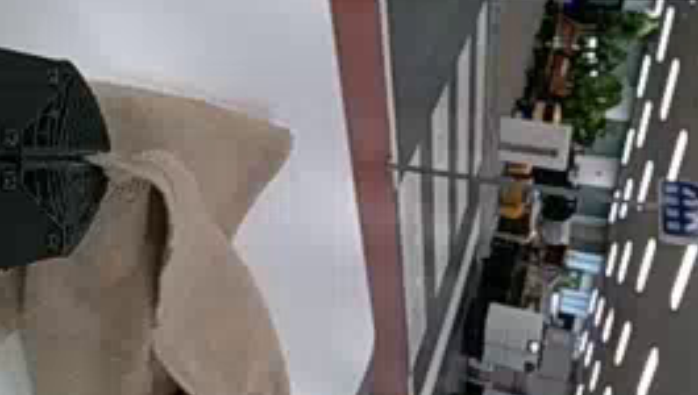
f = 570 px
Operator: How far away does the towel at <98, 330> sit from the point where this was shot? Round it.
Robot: About 13 in.
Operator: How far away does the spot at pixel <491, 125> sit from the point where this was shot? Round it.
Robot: About 297 in.
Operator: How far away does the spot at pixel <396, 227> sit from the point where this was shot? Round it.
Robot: About 168 in.
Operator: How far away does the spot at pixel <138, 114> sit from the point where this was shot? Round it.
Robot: About 13 in.
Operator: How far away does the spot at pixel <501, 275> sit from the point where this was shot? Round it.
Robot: About 355 in.
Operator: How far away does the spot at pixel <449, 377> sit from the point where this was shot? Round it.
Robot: About 293 in.
